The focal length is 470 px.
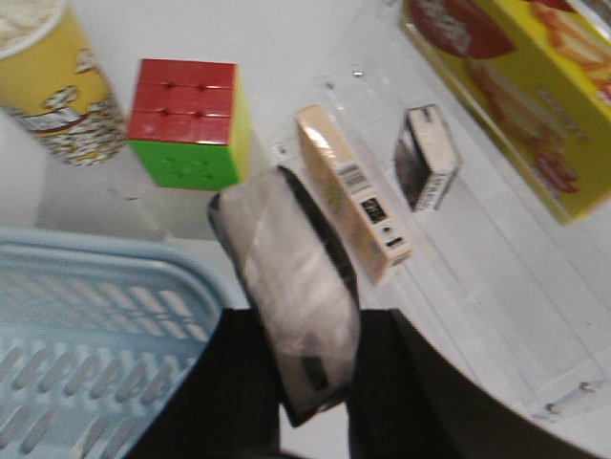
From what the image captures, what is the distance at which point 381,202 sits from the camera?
1.244 ft

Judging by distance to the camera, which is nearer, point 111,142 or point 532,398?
point 532,398

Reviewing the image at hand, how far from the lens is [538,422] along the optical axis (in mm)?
402

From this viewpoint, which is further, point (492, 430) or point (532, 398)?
point (532, 398)

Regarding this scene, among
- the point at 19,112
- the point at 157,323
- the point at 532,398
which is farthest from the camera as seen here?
the point at 532,398

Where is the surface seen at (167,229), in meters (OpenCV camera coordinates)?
(-0.131, 0.010, 0.458)

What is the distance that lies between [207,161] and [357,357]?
0.347 m

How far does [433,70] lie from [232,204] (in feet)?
0.969

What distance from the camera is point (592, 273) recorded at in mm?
454

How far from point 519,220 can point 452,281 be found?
0.322ft

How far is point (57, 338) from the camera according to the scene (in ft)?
1.337

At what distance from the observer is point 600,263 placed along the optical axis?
45.9 cm

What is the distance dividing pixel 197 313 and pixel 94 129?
0.237 meters

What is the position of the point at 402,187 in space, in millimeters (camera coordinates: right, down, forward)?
(83, -25, 392)

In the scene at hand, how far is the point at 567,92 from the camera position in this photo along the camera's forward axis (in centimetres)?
25.6

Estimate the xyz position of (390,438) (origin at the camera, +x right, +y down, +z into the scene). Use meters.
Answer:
(0.014, 0.035, 0.075)

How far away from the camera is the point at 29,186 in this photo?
0.474 metres

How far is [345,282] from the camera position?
0.097 m

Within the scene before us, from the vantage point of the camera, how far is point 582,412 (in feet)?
1.333

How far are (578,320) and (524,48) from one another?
284 mm

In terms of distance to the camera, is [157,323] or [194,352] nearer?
[157,323]

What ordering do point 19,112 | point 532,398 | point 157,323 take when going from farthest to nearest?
point 532,398
point 19,112
point 157,323
